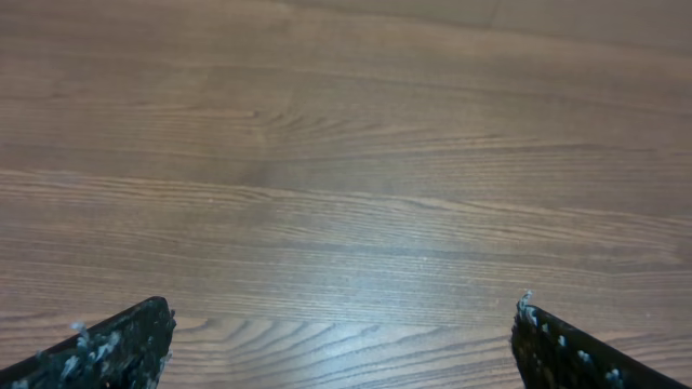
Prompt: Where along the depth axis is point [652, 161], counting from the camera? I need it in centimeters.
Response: ~55.1 cm.

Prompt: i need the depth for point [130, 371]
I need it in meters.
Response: ~0.081 m.

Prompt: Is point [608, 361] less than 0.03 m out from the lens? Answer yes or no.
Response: No.

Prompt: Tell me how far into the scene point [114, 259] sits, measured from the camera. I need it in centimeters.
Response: ~38.5 cm.

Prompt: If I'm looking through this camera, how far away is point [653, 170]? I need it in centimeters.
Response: ~54.3 cm.

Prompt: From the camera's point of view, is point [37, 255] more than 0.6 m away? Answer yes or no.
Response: No.

